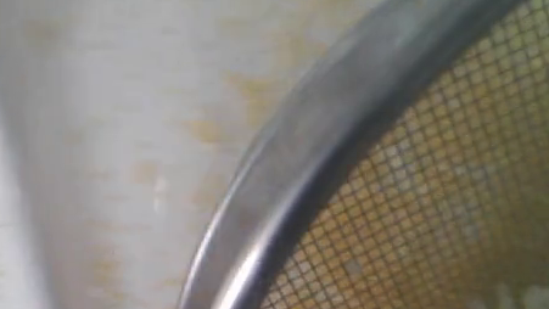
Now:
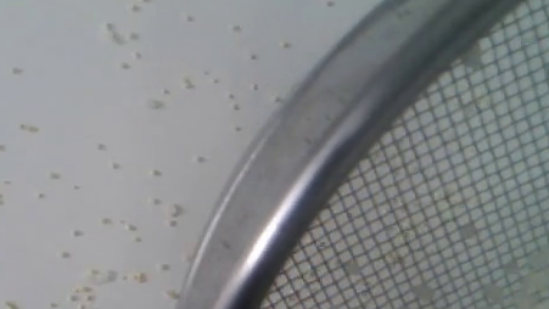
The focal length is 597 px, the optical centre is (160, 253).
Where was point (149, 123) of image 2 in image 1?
out of view
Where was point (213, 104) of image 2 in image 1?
out of view
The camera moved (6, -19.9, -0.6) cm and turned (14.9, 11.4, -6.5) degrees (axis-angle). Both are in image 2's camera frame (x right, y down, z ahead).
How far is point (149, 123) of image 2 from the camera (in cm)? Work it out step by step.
In image 1: out of view, so can't triangulate
Estimated depth ≈ 17.6 cm
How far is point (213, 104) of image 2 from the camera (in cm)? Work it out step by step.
In image 1: out of view, so can't triangulate
Estimated depth ≈ 18.1 cm
